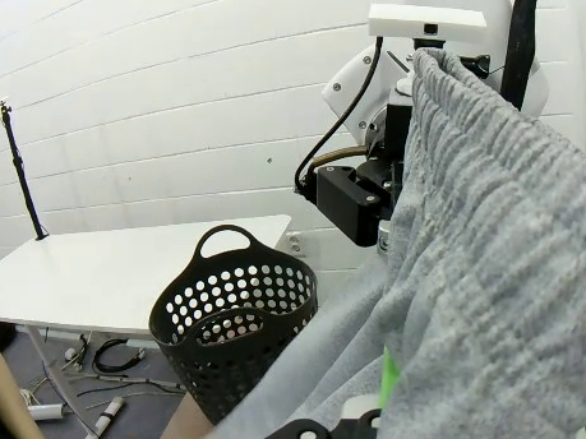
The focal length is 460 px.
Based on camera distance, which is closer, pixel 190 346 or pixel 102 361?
pixel 190 346

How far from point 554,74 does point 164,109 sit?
1.56 m

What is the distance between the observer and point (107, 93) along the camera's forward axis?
1915mm

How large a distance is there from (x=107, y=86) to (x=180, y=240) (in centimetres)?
96.8

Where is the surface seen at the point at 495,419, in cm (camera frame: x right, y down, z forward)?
(3.4, 3.4, 6.8)

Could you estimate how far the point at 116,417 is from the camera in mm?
1900

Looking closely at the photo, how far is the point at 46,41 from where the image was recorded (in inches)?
74.16

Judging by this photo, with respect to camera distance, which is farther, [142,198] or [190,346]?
[142,198]

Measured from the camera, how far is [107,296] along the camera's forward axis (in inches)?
44.71

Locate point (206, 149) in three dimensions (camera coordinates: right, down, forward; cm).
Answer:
(-36.8, -29.1, 190.9)

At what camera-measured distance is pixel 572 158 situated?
0.07 m

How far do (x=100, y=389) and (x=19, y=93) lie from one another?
154.7 cm

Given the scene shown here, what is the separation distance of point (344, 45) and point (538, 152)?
1673 millimetres

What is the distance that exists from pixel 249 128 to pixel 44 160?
116.0 centimetres

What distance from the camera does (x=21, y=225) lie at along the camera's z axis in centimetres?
236.1

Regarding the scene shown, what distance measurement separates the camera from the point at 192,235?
1411 millimetres

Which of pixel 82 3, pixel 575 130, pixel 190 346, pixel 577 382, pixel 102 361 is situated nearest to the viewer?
pixel 577 382

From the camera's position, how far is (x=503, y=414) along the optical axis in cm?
6.7

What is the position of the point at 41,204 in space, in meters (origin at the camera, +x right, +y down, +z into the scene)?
(-1.371, -0.079, 2.258)

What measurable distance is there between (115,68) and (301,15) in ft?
2.81

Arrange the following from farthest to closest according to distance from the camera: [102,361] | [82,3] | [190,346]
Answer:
[102,361]
[82,3]
[190,346]

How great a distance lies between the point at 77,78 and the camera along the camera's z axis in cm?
192.0

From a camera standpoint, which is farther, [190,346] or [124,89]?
[124,89]
